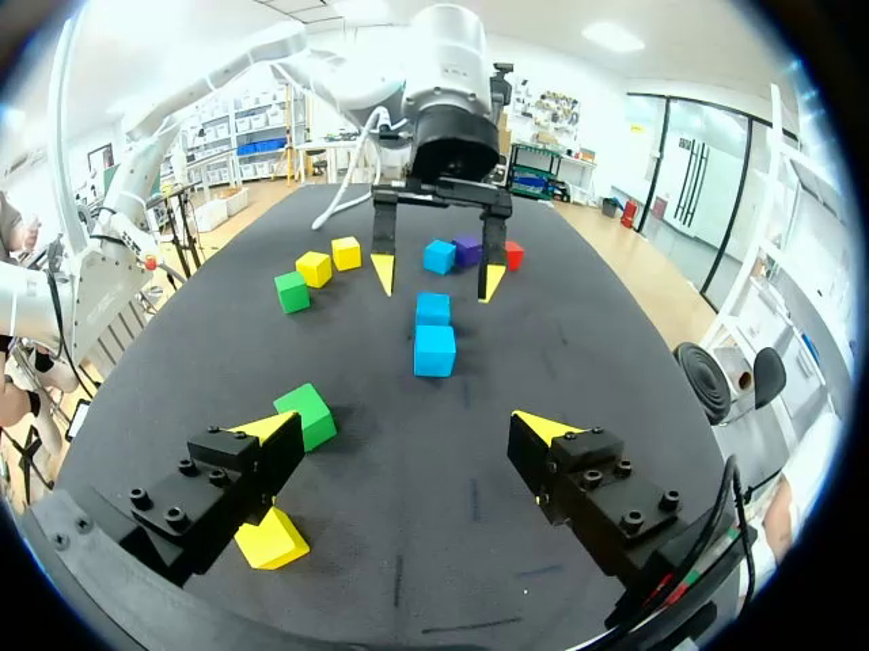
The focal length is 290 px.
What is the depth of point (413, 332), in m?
0.27
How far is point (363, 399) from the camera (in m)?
0.21
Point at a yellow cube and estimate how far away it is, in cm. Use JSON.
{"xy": [315, 265], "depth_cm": 30.3}
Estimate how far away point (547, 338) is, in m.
0.28
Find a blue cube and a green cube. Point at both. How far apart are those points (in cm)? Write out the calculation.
Blue cube: at (436, 339), depth: about 22.4 cm
Green cube: at (318, 426), depth: about 16.4 cm
Difference in the image plane: about 9.3 cm
Depth difference = 22.4 - 16.4 = 6.0 cm
Total distance = sqrt(difference in the image plane^2 + depth difference^2) = sqrt(9.3^2 + 6.0^2) = 11.1 cm
